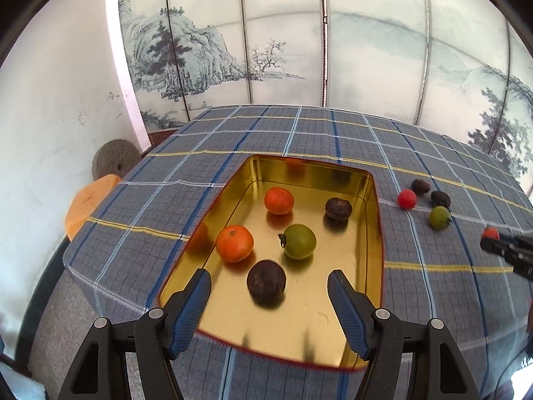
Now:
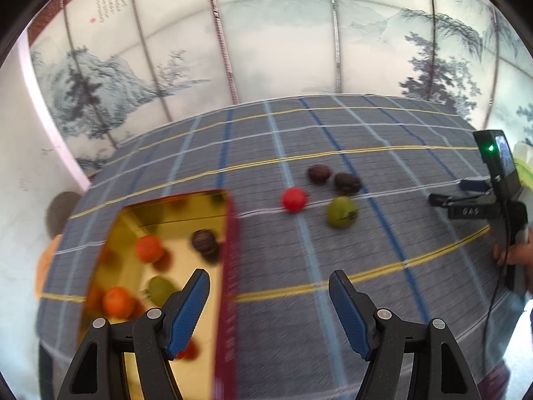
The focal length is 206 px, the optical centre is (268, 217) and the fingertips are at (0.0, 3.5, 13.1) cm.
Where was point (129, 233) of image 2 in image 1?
[243, 183]
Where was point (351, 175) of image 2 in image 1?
[446, 194]
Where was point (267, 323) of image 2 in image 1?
[390, 287]
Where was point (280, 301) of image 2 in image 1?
[398, 271]
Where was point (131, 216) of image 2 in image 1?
[256, 166]
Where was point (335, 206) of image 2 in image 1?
[439, 212]
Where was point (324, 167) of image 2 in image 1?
[427, 183]
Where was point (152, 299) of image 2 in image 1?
[286, 246]
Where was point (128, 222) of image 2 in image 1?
[252, 170]
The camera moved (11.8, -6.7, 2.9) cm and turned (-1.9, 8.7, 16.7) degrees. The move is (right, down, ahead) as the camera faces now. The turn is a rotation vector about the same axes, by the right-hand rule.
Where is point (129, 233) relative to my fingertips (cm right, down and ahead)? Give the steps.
Same point in image 1: (243, 183)
Lens distortion: too large to triangulate
Estimated depth: about 25.5 cm
Right of the camera: about -20.7 cm
Down from the camera: about 2.4 cm
From the fingertips = (right, down, depth) - fingertips = (-20.7, 2.4, 25.5) - (0.0, 3.5, 13.1) = (-20.7, -1.1, 12.4) cm
Would the fingertips close on that exact spot? no
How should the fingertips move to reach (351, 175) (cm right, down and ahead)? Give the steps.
Same point in image 1: (446, 194)
Lens distortion: too large to triangulate
Estimated depth: about 24.4 cm
Right of the camera: about 10.7 cm
Down from the camera: about -5.4 cm
From the fingertips = (right, down, depth) - fingertips = (10.7, -5.4, 24.4) - (0.0, 3.5, 13.1) = (10.7, -8.9, 11.3) cm
Would the fingertips close on that exact spot? no
